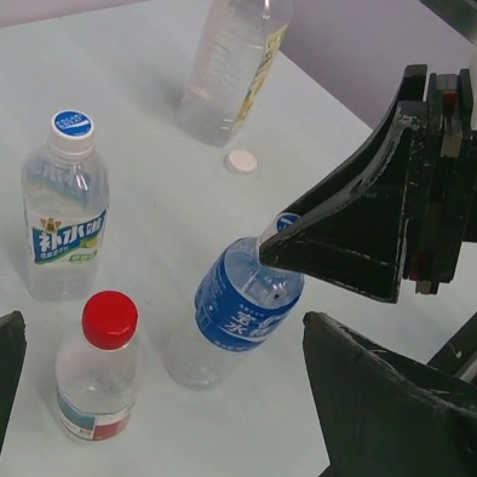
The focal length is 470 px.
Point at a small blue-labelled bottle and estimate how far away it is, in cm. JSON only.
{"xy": [243, 311], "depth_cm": 32.8}
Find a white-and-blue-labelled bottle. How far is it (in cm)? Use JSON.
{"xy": [64, 210], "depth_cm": 34.6}
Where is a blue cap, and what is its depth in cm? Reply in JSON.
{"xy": [72, 125], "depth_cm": 31.7}
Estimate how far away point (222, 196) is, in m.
0.585
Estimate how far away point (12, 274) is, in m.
0.466
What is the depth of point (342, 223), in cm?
24.5
